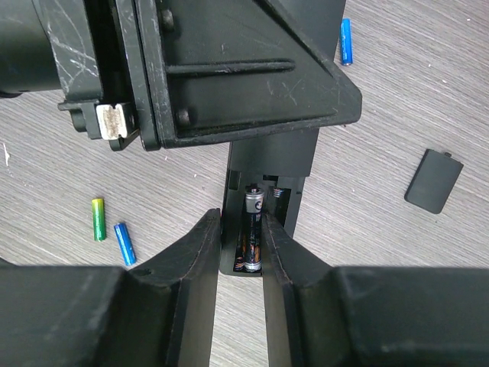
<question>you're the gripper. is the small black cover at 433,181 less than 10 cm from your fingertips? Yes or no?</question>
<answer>no</answer>
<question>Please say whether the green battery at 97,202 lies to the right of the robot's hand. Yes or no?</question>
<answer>no</answer>
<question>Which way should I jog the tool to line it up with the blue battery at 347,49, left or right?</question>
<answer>right</answer>
